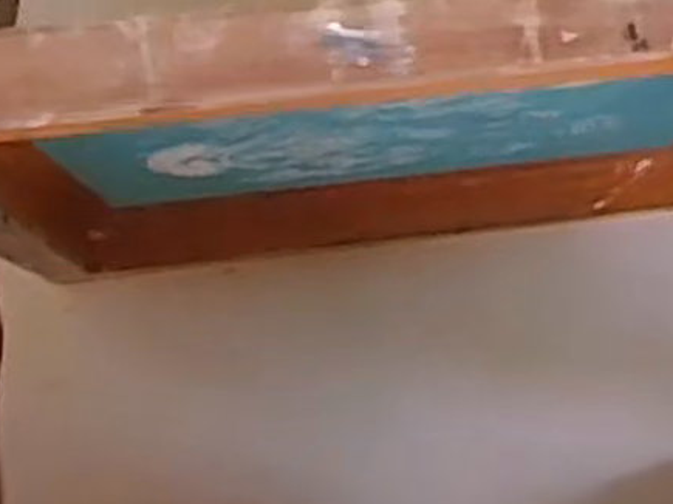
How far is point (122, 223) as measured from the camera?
2.446ft

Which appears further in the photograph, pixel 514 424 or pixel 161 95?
pixel 514 424

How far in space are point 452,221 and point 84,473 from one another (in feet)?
0.908

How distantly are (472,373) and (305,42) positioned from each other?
37.5 cm

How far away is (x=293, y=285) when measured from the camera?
0.788m

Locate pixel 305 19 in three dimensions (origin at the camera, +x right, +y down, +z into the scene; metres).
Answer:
(-0.011, -0.086, 0.446)

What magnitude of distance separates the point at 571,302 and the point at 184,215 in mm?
253

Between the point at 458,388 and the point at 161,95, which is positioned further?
the point at 458,388

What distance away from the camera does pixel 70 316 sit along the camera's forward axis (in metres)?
0.750

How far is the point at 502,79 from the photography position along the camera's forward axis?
441 mm

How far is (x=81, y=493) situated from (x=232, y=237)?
18.1 cm

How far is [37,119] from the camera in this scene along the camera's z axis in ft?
1.485

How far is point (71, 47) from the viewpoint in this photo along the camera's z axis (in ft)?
1.475

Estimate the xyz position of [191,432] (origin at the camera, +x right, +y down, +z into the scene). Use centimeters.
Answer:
(-8.9, 11.2, 75.7)

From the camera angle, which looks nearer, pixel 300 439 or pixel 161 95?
pixel 161 95

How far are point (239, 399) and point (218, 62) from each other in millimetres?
362

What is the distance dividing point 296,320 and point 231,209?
3.30 inches

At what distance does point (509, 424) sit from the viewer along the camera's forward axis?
754 millimetres

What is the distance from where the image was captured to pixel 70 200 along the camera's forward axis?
0.723m

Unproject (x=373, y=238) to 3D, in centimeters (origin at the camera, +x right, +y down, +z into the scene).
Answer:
(2.5, -0.9, 79.5)

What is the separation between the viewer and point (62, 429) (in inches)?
28.83
